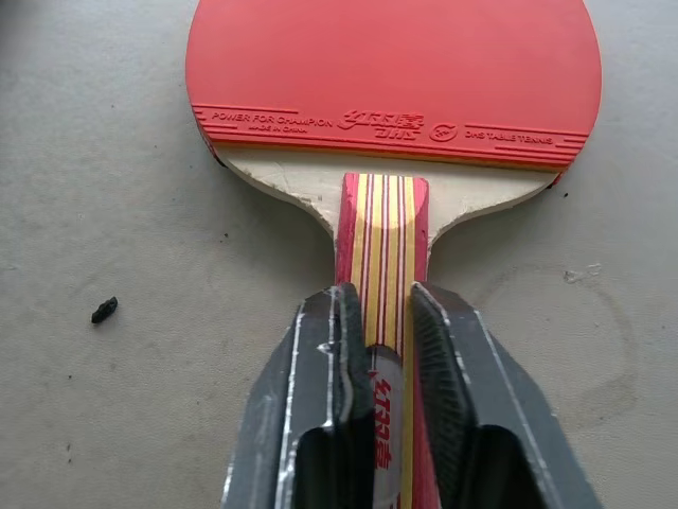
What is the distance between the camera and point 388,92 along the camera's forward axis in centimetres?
12.4

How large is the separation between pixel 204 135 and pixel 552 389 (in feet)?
0.397

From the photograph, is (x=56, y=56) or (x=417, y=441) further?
(x=56, y=56)

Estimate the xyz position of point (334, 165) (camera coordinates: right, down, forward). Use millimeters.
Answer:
(0, -25, 119)

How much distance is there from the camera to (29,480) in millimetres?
105

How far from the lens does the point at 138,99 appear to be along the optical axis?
148mm

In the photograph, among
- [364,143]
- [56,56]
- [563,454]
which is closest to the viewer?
[563,454]

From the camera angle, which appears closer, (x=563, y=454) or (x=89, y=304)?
(x=563, y=454)

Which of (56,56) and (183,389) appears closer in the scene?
(183,389)

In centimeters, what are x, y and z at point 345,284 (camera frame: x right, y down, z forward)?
(0.3, 0.7, 9.3)

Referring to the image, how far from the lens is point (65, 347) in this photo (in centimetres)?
11.7

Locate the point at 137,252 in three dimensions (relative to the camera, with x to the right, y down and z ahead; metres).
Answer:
(-0.060, -0.001, 0.127)

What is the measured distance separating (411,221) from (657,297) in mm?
77

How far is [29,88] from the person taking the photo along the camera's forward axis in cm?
15.1

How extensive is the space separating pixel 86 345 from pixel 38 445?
0.089 feet

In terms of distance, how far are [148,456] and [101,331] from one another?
0.038 metres

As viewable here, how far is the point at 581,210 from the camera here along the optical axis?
0.130m

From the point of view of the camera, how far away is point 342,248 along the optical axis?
10.7cm

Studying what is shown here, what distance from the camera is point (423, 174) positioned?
0.119 meters

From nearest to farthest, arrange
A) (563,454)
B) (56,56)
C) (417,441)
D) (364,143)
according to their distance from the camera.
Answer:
1. (563,454)
2. (417,441)
3. (364,143)
4. (56,56)

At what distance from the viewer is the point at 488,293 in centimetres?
12.3

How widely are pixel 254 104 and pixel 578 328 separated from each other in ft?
0.373

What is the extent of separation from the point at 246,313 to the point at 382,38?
0.307 feet
